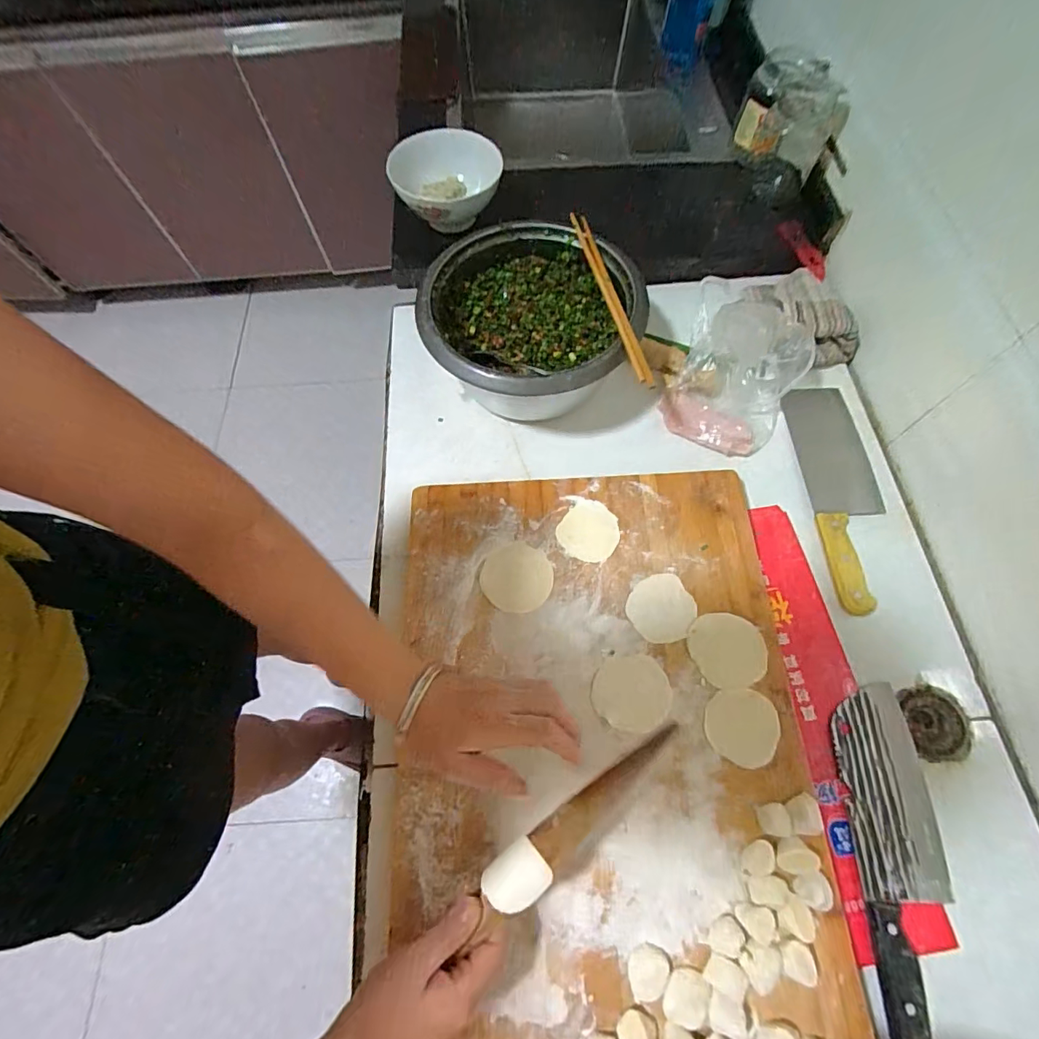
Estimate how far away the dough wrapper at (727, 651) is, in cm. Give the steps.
Edge pixels: (688, 652), (768, 652)
True size ≈ 7.8 cm
Size in pixels = 768 - 688 = 80 px
Focal length ≈ 490 px
Distance from the camera = focal length × true size / size in pixels = 490 × 7.8 / 80 = 47.8 cm
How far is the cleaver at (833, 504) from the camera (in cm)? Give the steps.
Edge pixels: (811, 387), (874, 610)
True size ≈ 26.8 cm
Size in pixels = √((874 - 811)² + (610 - 387)²) = 232 px
Distance from the camera = focal length × true size / size in pixels = 490 × 26.8 / 232 = 56.6 cm
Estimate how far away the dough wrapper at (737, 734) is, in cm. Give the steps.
Edge pixels: (746, 688), (747, 769)
True size ≈ 7.4 cm
Size in pixels = √((747 - 746)² + (769 - 688)²) = 81 px
Distance from the camera = focal length × true size / size in pixels = 490 × 7.4 / 81 = 44.8 cm
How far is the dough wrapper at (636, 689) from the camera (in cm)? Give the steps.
Edge pixels: (590, 695), (672, 695)
True size ≈ 7.9 cm
Size in pixels = 672 - 590 = 82 px
Distance from the camera = focal length × true size / size in pixels = 490 × 7.9 / 82 = 47.2 cm
